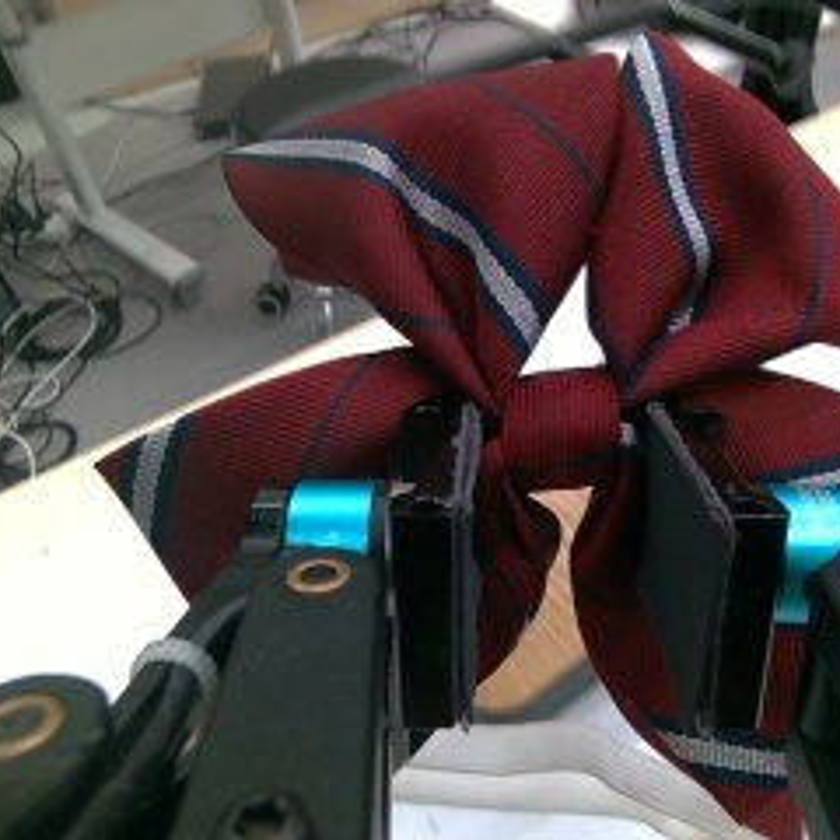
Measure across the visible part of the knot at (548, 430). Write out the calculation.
Physical size ~ 1.4 cm
Endpoints: (501, 435), (616, 425)
Size in pixels = sqrt((616 - 501)**2 + (435 - 425)**2) = 115 px
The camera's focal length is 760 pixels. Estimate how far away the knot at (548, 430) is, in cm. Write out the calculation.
Depth = focal length * physical size / size in pixels = 760 * 1.4 / 115 = 9.3 cm
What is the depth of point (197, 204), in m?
1.79
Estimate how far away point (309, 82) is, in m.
1.19
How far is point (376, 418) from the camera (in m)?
0.09
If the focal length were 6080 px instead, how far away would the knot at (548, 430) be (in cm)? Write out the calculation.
Depth = focal length * physical size / size in pixels = 6080 * 1.4 / 115 = 74.0 cm
